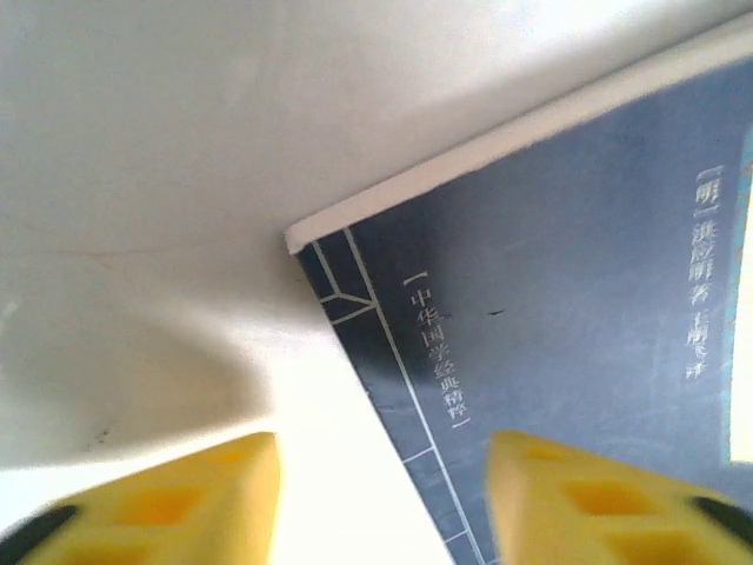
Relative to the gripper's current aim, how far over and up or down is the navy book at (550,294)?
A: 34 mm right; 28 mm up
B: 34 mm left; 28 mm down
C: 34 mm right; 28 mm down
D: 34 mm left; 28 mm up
A
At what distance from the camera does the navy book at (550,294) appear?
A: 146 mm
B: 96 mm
B
